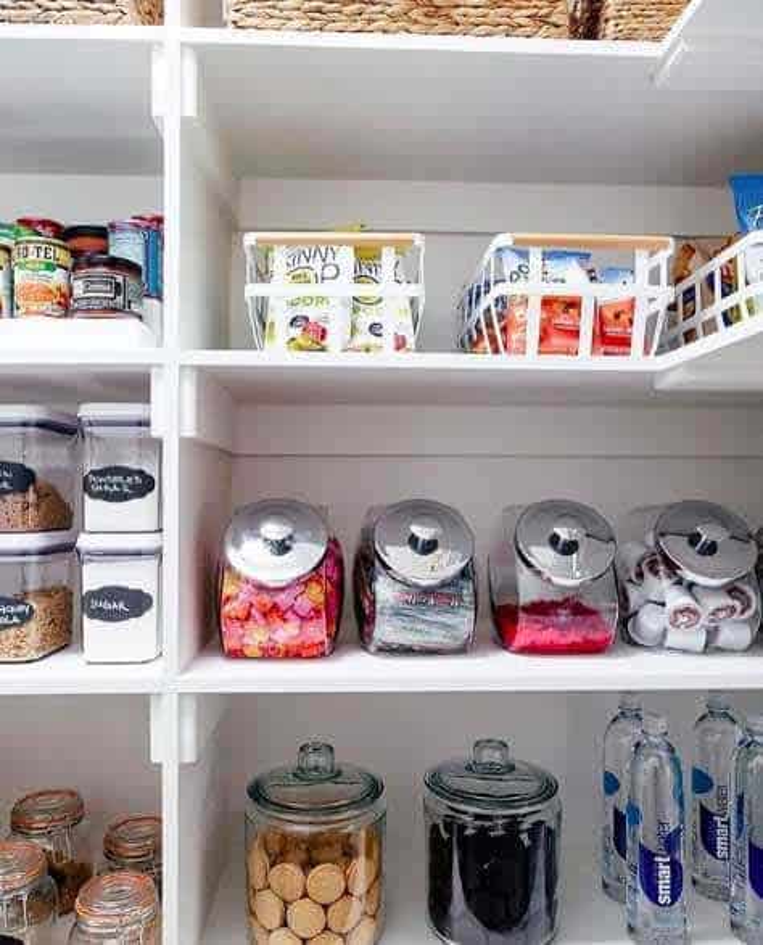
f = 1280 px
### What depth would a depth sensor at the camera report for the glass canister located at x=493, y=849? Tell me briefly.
Roughly 1.68 m.

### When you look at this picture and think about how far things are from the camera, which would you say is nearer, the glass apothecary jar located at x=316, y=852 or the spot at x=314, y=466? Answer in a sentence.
The glass apothecary jar located at x=316, y=852 sits closer.

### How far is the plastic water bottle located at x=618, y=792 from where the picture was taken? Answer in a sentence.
The plastic water bottle located at x=618, y=792 sits about 1.82 m away.

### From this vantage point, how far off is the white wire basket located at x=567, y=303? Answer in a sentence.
The white wire basket located at x=567, y=303 sits about 1.66 m away.

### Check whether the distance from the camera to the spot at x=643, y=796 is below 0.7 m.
no

